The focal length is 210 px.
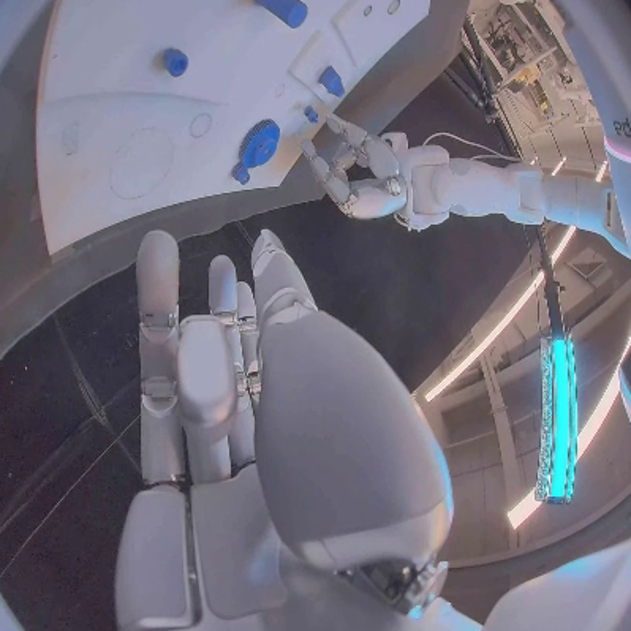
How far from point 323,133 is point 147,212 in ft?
1.17

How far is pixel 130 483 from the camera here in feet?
1.39

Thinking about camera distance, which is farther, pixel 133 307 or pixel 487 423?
pixel 487 423

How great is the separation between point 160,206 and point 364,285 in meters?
0.96

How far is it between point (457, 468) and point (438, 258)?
2279 mm

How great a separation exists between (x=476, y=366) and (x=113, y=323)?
3558mm

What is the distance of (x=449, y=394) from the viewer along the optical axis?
9.069 ft

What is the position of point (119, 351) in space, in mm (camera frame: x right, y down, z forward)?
(-637, 86, 510)

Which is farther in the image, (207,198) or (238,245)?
(238,245)

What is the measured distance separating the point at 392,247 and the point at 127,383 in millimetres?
1184

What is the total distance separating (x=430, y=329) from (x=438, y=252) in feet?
1.19

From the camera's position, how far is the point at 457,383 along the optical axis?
8.856 feet

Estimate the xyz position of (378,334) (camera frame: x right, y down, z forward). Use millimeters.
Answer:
(348, 81, 1148)

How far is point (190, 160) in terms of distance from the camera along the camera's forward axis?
185 mm

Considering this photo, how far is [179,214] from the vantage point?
0.25 meters

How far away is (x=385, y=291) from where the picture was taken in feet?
3.52

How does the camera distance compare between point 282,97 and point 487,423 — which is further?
point 487,423

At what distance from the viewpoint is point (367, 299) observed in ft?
3.54

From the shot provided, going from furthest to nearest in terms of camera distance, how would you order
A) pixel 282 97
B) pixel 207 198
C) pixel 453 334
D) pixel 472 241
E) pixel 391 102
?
pixel 453 334, pixel 472 241, pixel 391 102, pixel 207 198, pixel 282 97

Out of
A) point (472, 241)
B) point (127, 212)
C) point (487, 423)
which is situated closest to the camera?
point (127, 212)

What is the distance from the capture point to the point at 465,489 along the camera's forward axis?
1.76 m

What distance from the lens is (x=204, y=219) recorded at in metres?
0.31

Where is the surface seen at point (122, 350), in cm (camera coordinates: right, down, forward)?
(-63.1, 8.3, 52.0)
